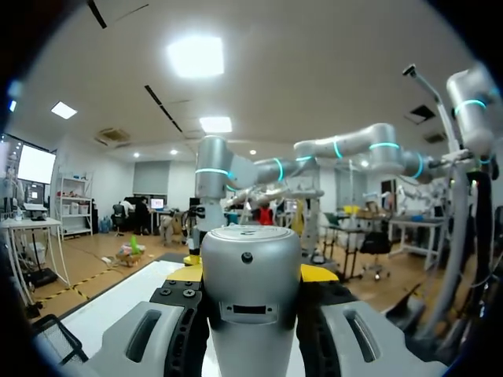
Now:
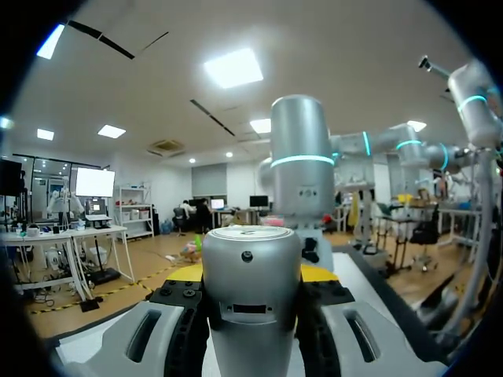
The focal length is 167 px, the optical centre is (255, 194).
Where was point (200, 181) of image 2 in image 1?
[141, 178]
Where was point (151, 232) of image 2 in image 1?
[89, 229]
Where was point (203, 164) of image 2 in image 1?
[147, 160]
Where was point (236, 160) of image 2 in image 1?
[180, 159]
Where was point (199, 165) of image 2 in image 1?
[143, 160]
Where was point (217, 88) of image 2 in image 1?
[175, 76]
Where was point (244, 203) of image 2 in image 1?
[183, 204]
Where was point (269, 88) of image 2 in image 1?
[231, 84]
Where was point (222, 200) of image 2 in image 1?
[161, 200]
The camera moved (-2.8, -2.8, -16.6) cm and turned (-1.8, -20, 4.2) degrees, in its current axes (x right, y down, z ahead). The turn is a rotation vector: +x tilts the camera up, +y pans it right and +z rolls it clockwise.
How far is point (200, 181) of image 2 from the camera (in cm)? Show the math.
Same point in image 1: (141, 178)
Lens distortion: too large to triangulate
Depth by eye ≈ 583.2 cm
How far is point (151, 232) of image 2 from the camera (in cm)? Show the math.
Same point in image 1: (89, 229)
Lens distortion: too large to triangulate
Depth by eye ≈ 419.4 cm
